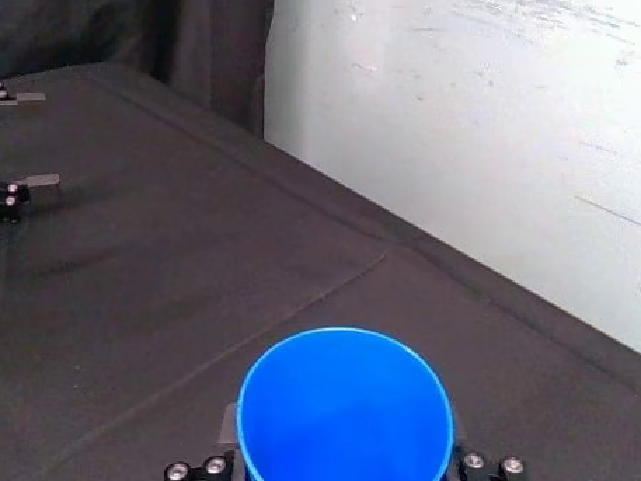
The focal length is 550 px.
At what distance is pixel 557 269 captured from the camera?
0.705 m

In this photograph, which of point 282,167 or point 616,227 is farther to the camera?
point 616,227

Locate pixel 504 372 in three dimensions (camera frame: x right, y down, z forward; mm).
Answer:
(120, 87, 364)

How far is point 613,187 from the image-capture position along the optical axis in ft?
2.017

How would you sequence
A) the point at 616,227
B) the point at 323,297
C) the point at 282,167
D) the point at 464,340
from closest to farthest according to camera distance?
the point at 464,340, the point at 323,297, the point at 282,167, the point at 616,227

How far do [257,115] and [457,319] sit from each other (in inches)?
20.98

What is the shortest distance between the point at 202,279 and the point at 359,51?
0.527 m

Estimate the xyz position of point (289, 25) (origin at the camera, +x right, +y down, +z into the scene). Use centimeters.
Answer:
(-5.1, -35.5, 91.5)

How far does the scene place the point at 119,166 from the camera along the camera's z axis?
55.6 centimetres

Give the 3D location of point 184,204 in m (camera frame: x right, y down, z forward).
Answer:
(-0.125, -0.034, 0.506)

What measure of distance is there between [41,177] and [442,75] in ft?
1.796

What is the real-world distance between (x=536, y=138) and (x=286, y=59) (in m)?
0.467

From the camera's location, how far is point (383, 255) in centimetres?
45.9

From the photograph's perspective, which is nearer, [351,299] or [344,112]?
[351,299]

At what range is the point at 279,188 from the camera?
1.761 feet

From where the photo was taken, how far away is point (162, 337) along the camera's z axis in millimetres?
370

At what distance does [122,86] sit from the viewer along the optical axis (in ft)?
2.381

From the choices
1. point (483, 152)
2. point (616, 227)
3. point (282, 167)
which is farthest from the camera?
point (483, 152)

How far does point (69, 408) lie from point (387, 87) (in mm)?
634

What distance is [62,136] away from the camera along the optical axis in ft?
1.970

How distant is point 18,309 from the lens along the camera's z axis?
383 millimetres

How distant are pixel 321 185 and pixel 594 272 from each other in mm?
360

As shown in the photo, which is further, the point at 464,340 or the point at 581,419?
the point at 464,340
